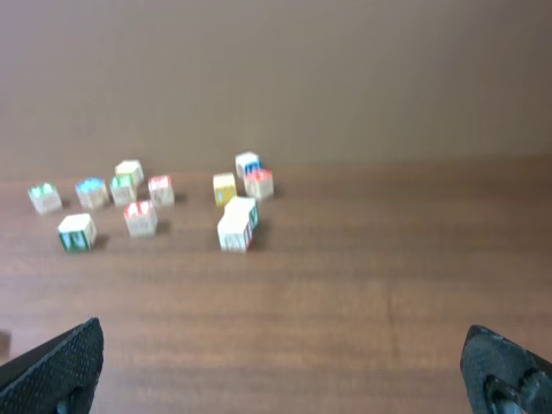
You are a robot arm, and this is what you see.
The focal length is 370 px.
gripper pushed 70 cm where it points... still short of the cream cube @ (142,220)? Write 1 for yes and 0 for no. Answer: 0
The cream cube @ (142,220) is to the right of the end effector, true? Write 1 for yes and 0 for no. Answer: 0
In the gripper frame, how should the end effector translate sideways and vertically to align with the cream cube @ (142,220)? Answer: left by 17.6 cm / down by 13.5 cm
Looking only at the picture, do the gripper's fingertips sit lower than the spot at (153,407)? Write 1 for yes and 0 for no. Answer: 0
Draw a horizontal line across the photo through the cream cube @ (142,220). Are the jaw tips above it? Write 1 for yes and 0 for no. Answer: 0
